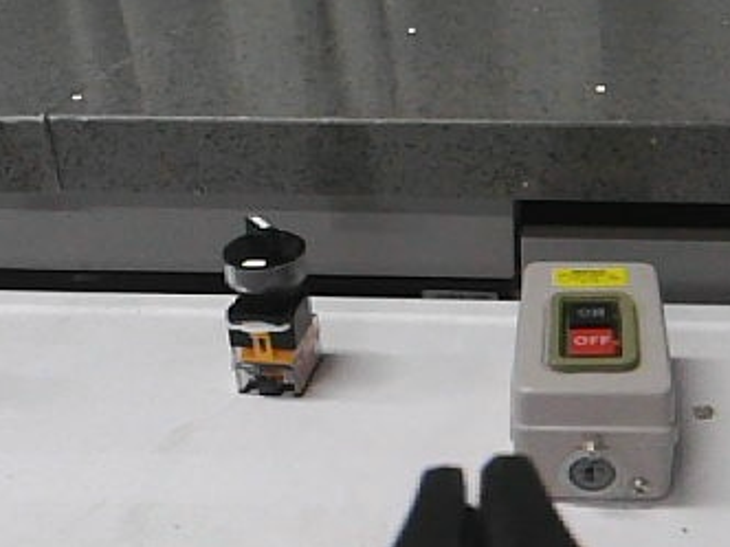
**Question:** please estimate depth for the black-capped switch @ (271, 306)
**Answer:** ~0.453 m

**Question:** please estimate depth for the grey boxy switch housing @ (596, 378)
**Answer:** ~0.375 m

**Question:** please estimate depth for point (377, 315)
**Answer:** ~0.529 m

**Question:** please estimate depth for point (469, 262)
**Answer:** ~0.538 m

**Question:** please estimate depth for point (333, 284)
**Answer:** ~0.558 m

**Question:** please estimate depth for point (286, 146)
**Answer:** ~0.510 m

